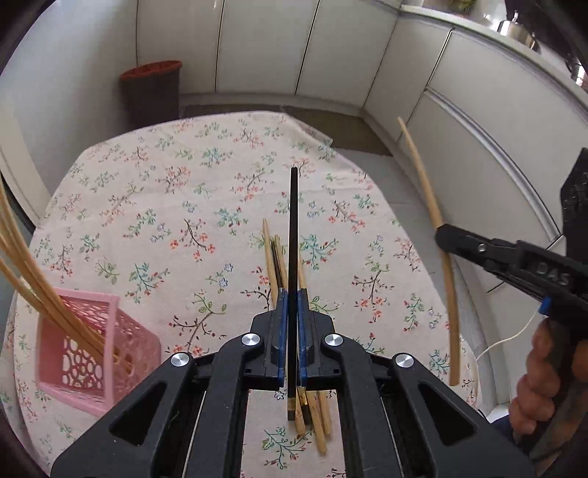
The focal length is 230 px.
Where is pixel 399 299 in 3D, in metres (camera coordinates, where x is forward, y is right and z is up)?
(0.252, 0.130, -0.073)

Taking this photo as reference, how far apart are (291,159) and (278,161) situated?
2.7 centimetres

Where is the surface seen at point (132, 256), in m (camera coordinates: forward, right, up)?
(0.216, -0.189, -0.018)

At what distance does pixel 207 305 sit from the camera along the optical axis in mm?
208

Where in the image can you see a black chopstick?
(293, 235)

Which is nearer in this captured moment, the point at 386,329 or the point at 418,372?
the point at 418,372

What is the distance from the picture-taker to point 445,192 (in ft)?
2.234

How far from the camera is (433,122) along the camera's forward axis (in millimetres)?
661

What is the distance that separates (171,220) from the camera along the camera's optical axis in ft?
0.831

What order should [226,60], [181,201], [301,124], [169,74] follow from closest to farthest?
[181,201] → [301,124] → [169,74] → [226,60]

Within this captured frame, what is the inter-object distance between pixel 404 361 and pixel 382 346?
0.177 m

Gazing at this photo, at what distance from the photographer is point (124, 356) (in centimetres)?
9.9

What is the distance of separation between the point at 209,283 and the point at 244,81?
1.053 m

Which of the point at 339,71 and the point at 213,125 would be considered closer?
the point at 213,125

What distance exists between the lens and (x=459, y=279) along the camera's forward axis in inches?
24.91

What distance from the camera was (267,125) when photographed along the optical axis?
40.1cm

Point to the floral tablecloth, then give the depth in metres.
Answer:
(165, 206), 0.264 metres

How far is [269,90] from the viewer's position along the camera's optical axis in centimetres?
94.6

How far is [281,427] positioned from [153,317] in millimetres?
162
